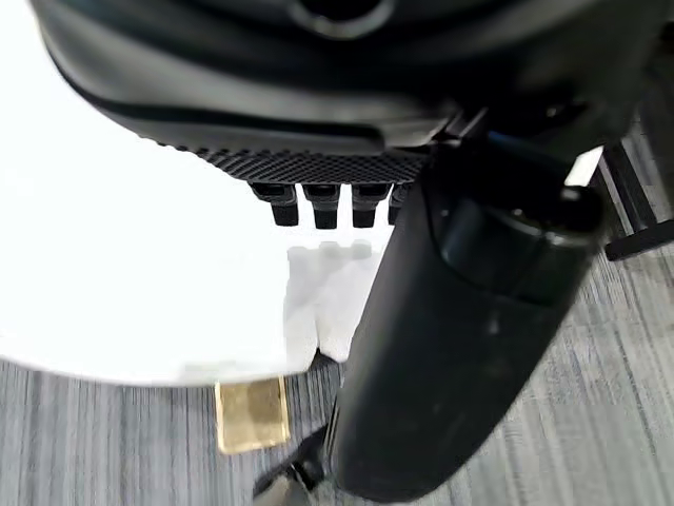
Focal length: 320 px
(1) Using depth, how far is the surface at [324, 266] from the surface at [636, 332], in inches?
Solution: 33.1 inches.
(2) The surface at [636, 332]: more than 40 inches from the lens or not? Reply YES or NO.
Solution: NO.
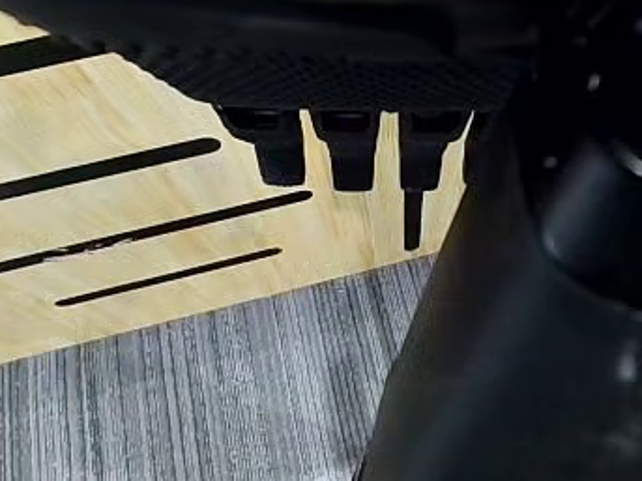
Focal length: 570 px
(3) Using depth, how far is the surface at [199, 90] from the surface at [579, 193], in inches?
Solution: 2.2 inches.
(4) The surface at [199, 90]: more than 4 inches from the lens or not? Reply YES or NO.
Solution: NO.
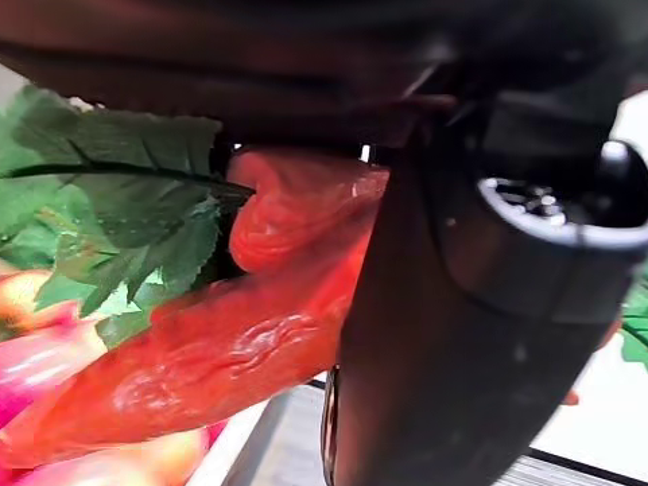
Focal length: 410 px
(5) Using depth, how far is the surface at [299, 325] from the surface at [216, 377], in inches?
Solution: 0.8 inches.
(6) The surface at [299, 325]: more than 2 inches from the lens or not? Reply YES or NO.
Solution: YES.
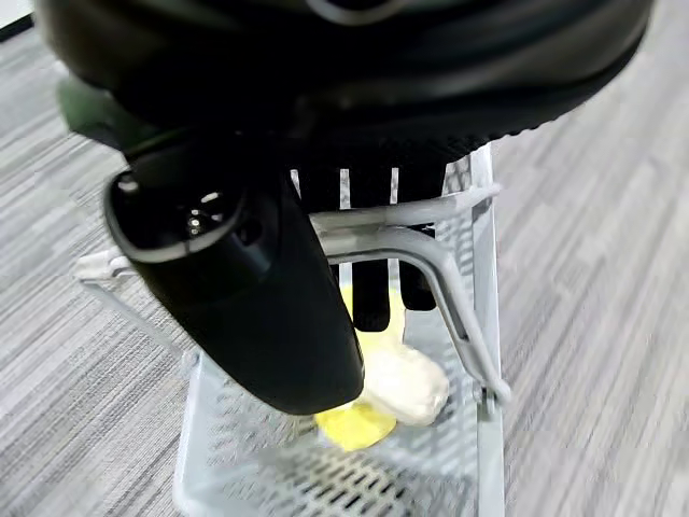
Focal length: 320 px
(7) Using depth, how far is the surface at [27, 416] from the surface at [83, 180], in inches?
Solution: 26.5 inches.
(8) The surface at [646, 266]: more than 60 inches from the lens or not? Reply YES or NO.
Solution: NO.
